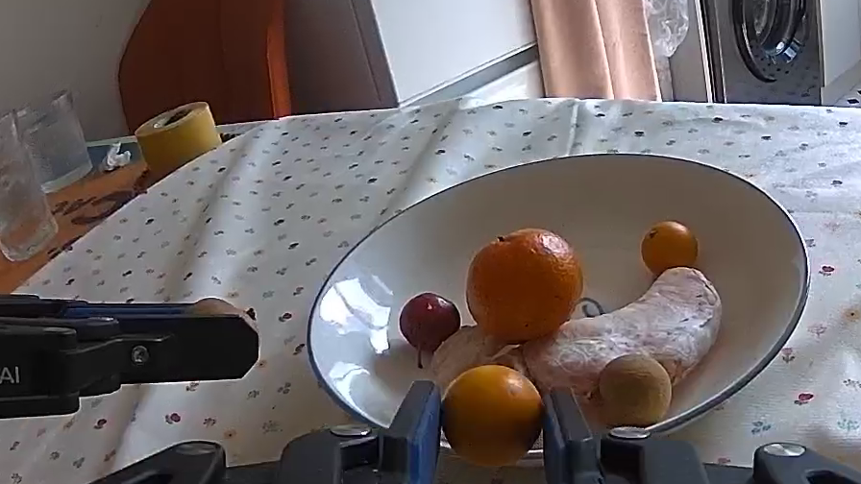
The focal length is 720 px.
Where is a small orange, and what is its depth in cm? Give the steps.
Position in the image: (491, 414)
Edges: (492, 364), (492, 466)
Apparent span = 466 - 364 = 102 px
True span ~ 1.9 cm
Distance = focal length * true span / apparent span = 720 * 1.9 / 102 = 13.4 cm
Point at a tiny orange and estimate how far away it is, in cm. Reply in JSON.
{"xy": [668, 245], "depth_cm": 31.1}
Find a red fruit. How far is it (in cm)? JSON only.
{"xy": [429, 321], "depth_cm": 30.2}
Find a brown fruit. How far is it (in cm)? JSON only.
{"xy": [634, 391], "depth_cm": 21.5}
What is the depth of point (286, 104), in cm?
115.3
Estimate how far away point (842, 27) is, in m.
2.089
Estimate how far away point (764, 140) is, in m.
0.438
